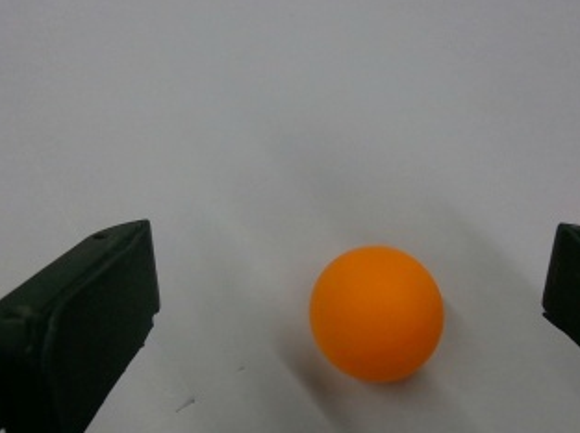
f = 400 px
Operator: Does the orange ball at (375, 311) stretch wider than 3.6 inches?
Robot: Nope
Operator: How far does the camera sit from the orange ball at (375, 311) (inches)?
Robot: 4 inches
